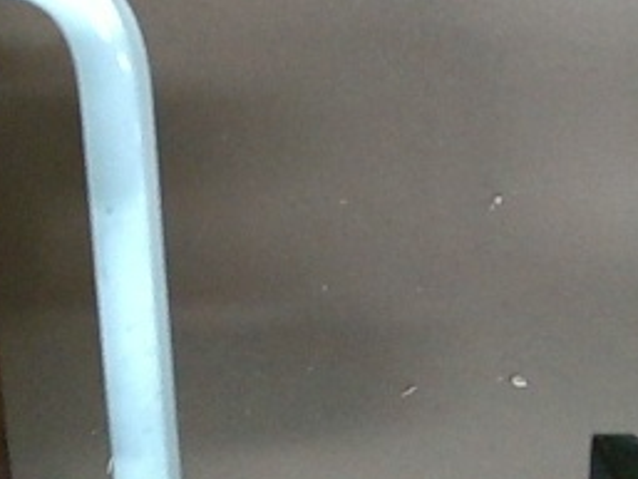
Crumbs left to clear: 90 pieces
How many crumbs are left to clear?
90 pieces
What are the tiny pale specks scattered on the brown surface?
They look like small crumbs or bits of debris.
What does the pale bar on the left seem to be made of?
Painted metal or plastic
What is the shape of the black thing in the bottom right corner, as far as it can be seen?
Roughly rectangular
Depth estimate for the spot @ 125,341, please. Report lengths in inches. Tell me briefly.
It's roughly 5.2 inches from the lens.
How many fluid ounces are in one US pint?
There are 16 US fluid ounces in one US pint.
